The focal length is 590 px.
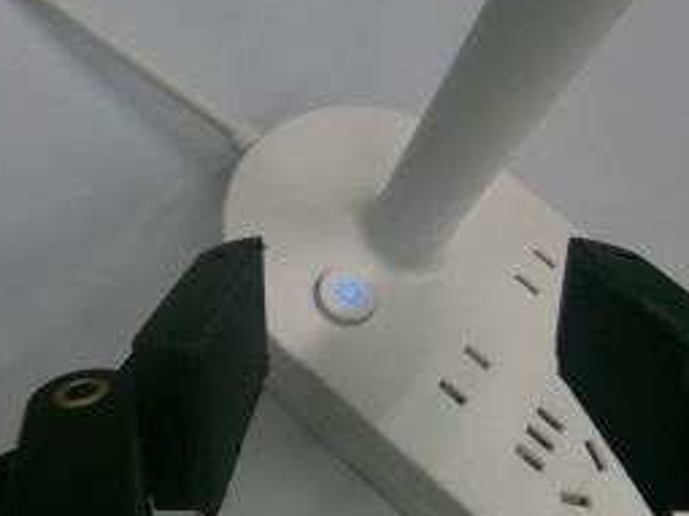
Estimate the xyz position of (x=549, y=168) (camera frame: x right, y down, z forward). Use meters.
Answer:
(0.087, -0.038, 0.245)

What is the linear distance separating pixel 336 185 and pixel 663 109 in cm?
21.1

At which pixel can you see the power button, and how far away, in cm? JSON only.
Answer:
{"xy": [349, 293], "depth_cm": 15.1}

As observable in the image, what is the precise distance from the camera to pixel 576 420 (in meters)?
0.152

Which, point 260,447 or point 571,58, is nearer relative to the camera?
point 571,58

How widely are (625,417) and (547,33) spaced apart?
0.063m

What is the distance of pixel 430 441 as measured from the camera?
0.139m

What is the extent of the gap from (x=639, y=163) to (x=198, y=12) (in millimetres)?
204

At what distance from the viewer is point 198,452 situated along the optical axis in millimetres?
71

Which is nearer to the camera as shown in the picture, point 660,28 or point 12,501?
point 12,501

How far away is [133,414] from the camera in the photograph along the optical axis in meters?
0.064

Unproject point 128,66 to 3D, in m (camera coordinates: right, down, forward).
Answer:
(-0.077, -0.068, 0.209)

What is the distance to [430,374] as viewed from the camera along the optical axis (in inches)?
5.82

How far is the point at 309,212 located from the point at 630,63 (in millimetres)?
233

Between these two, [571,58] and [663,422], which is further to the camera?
[571,58]

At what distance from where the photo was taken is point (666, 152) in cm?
27.3

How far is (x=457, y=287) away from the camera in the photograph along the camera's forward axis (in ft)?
0.535

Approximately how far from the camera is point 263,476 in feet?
0.506
